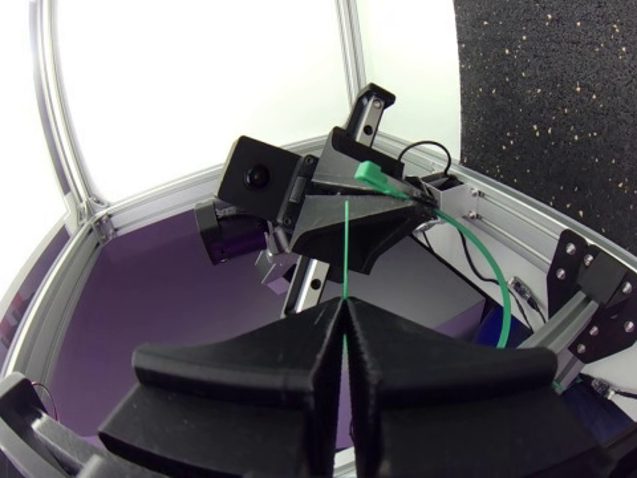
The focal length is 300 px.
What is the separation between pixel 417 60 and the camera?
0.47 meters

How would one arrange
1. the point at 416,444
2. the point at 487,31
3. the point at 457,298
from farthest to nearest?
the point at 457,298 > the point at 487,31 > the point at 416,444

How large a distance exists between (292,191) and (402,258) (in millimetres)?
1637

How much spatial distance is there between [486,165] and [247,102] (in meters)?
0.54

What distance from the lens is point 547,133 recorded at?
0.27 m

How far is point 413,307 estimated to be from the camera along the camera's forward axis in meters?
1.49

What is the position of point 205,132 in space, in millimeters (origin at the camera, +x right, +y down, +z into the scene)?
(-277, -251, 657)

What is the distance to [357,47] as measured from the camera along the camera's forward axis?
2.056ft

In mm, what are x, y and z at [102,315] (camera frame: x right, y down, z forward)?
(-1474, 529, 1619)

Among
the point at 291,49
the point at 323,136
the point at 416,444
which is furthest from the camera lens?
the point at 323,136

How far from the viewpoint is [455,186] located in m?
0.42

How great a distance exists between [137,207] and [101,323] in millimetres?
1521

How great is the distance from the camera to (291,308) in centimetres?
18.5

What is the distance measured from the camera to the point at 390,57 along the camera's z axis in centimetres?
53.7

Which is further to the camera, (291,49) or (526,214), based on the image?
(291,49)

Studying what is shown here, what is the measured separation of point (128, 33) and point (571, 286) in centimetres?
94.6

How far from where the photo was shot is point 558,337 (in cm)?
18.6

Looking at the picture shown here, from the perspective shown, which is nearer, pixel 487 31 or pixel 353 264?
pixel 353 264

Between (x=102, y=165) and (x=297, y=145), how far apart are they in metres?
0.51

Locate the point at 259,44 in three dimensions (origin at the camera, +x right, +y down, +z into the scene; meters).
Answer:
(-0.150, -0.451, 0.593)

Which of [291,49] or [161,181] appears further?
[161,181]

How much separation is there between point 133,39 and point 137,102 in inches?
6.28

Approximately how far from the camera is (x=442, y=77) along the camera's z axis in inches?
16.76
